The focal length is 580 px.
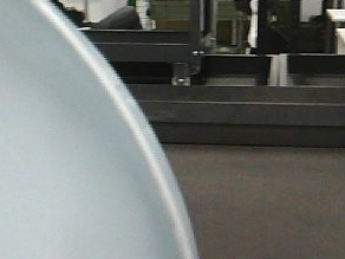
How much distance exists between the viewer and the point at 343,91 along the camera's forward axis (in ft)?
4.07

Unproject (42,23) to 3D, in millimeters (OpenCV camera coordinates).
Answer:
(-26, -22, 120)

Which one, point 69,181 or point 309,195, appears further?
point 309,195

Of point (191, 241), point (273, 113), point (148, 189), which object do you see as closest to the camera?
point (191, 241)

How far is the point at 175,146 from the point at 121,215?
0.95 m

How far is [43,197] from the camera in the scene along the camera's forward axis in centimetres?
14.0

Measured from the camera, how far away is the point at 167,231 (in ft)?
0.42

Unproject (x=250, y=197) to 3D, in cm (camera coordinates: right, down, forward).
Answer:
(11.6, 9.9, 85.2)

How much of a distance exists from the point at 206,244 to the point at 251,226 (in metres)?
0.07

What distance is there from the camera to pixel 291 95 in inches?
48.61

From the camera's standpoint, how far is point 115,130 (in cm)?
12.4

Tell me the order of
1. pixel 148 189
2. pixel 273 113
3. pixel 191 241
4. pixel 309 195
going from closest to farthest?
pixel 191 241 < pixel 148 189 < pixel 309 195 < pixel 273 113

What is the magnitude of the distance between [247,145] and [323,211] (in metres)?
0.28

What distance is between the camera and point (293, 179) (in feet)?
2.99

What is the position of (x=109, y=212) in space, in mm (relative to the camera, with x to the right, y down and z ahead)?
(-15, 19, 135)

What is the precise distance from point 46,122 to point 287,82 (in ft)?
5.42

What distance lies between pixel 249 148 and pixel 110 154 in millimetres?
934

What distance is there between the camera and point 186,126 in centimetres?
107.5

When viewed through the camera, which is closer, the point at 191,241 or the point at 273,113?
the point at 191,241

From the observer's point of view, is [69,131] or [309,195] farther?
[309,195]

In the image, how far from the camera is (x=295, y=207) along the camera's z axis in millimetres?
818

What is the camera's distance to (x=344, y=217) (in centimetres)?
78.2

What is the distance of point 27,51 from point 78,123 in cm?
1.9
